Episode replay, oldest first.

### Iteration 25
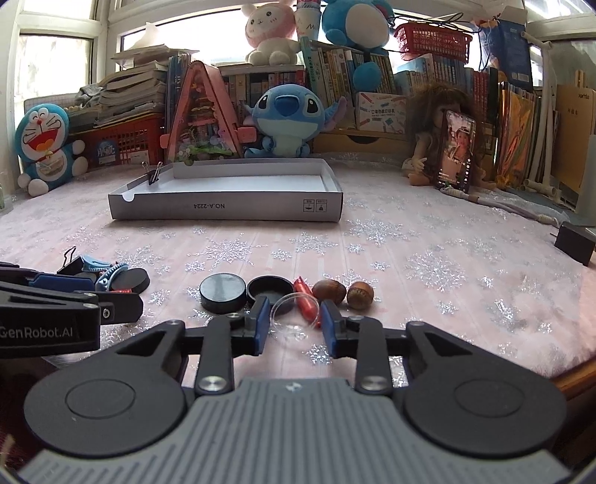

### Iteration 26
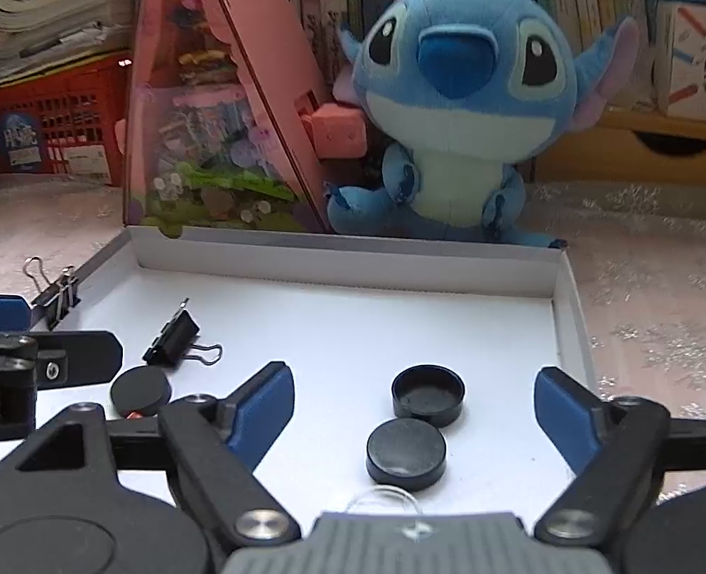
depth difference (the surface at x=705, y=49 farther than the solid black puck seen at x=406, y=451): 10.6 cm.
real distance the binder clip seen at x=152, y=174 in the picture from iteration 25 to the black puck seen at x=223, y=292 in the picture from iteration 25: 34.0 cm.
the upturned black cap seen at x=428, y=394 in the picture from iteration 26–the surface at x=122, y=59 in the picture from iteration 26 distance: 43.0 cm.
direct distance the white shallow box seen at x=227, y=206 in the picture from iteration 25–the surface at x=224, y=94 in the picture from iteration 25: 37.3 cm.
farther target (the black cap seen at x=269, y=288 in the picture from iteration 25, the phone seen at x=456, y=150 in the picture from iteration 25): The phone.
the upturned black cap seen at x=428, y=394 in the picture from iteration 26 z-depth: 24.1 cm.
